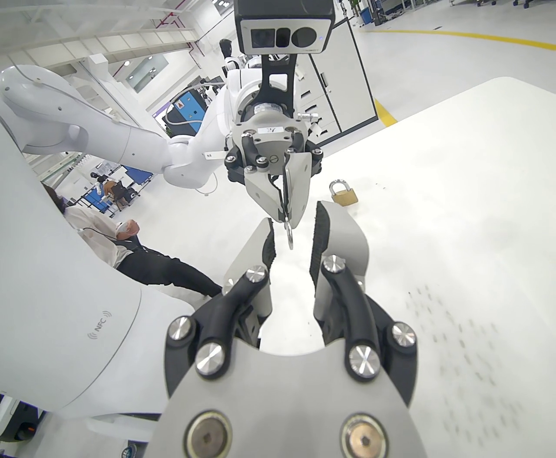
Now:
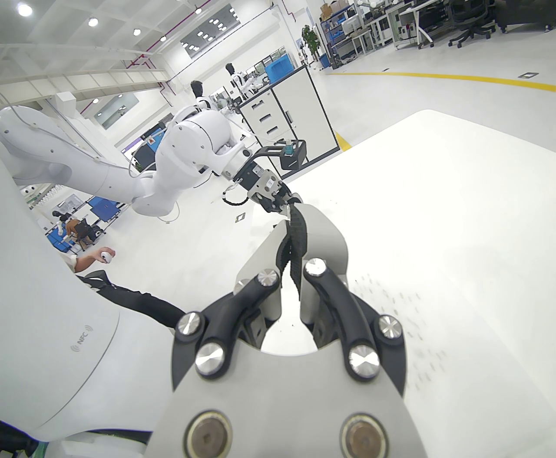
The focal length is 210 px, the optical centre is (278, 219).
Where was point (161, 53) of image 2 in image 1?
[190, 10]
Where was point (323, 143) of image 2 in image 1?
[359, 113]
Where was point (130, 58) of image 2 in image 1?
[160, 17]
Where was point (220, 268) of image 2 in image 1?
[243, 240]
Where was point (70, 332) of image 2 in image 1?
[89, 317]
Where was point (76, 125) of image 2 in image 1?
[109, 88]
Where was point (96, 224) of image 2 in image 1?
[131, 187]
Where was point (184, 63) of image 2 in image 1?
[214, 21]
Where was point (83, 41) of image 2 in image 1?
[111, 1]
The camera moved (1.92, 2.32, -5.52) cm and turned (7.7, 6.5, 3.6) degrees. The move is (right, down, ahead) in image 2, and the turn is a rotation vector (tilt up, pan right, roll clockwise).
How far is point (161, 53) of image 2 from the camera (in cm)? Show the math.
In image 1: (190, 10)
Lens distortion: too large to triangulate
Depth: about 555.2 cm
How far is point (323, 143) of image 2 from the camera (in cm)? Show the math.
In image 1: (359, 113)
Lens distortion: small
Without the rotation = (359, 113) rotated by (-7.7, -6.5, -3.6) degrees = (324, 146)
Parallax in y = 146 - 143 = 3 px, too small to triangulate
Depth: about 230.6 cm
